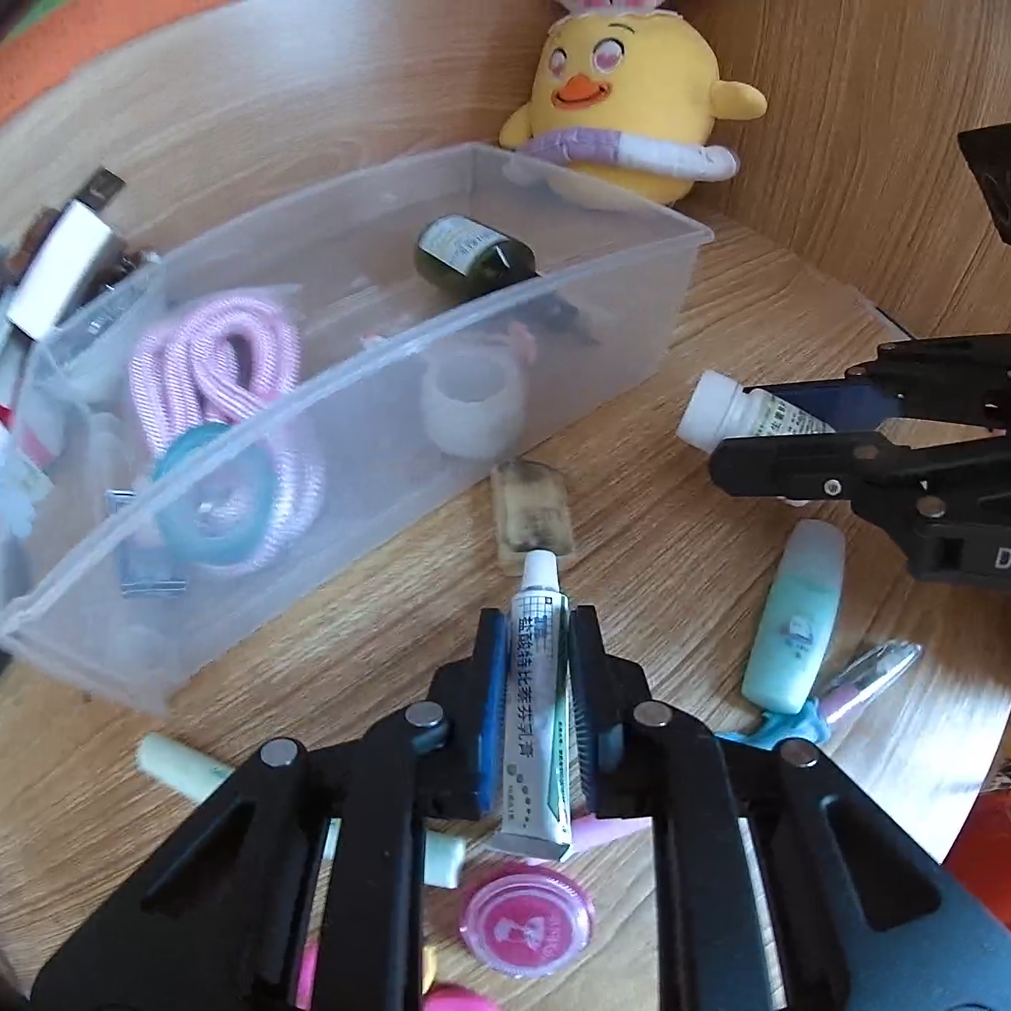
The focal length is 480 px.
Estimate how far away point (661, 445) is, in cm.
18.7
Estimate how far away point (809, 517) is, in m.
0.169
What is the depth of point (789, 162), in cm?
26.2
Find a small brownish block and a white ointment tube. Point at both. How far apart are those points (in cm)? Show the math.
Small brownish block: at (529, 519), depth ≈ 15.3 cm
White ointment tube: at (536, 700), depth ≈ 10.3 cm
Gap across the image ≈ 4.0 cm
Depth gap = 15.3 - 10.3 = 5.0 cm
Total distance = √(gap across the image² + depth gap²) = √(4.0² + 5.0²) = 6.4 cm
